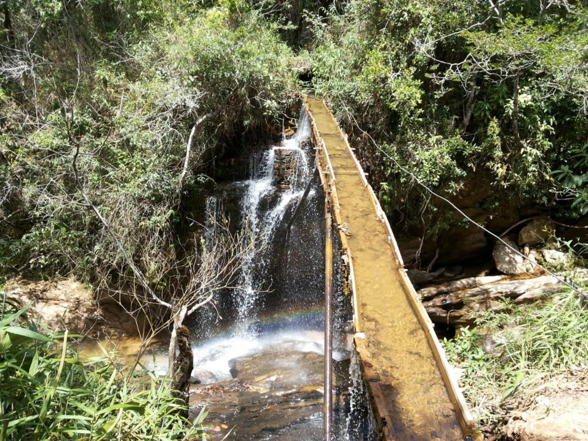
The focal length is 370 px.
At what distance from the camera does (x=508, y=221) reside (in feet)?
27.0

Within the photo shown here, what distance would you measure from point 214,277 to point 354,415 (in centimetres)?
291

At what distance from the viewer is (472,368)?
4.82 meters

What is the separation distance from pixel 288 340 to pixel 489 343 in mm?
3976

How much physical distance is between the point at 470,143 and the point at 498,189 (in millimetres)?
1193

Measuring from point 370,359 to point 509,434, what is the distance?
1430mm

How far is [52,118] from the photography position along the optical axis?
7504 millimetres

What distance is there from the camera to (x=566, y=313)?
4.62 metres

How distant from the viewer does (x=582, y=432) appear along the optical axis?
299 cm

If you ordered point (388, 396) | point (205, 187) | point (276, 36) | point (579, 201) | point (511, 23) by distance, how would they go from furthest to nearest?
point (276, 36), point (205, 187), point (579, 201), point (511, 23), point (388, 396)

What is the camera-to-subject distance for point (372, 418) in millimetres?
3361

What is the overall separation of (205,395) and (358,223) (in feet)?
12.5

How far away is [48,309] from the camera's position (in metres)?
7.57

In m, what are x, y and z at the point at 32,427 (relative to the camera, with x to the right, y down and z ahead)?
(-1.57, 1.24, 2.23)

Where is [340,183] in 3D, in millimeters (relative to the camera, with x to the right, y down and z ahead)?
(855, -678, 6801)

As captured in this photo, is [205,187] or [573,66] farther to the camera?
[205,187]

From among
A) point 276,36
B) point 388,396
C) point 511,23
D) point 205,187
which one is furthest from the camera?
point 276,36

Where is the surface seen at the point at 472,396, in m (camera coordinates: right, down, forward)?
(2.05, 2.02, 4.26)

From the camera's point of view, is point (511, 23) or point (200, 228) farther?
point (200, 228)

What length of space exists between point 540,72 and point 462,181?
2.34 metres

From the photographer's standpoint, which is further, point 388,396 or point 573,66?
point 573,66

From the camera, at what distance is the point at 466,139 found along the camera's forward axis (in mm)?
7902

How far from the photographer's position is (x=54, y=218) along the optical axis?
287 inches
